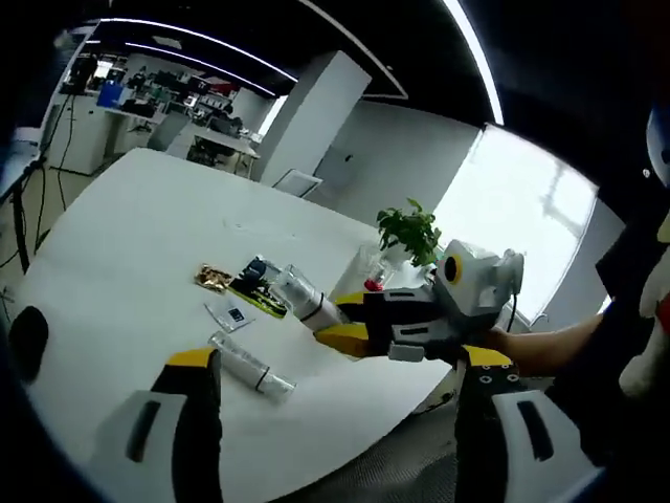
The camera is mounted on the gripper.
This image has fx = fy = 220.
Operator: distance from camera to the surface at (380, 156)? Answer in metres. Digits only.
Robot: 3.19
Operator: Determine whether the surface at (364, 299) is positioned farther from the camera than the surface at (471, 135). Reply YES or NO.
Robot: NO
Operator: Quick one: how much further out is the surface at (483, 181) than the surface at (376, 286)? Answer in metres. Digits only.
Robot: 1.82
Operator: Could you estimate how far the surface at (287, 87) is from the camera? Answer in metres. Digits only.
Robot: 4.89
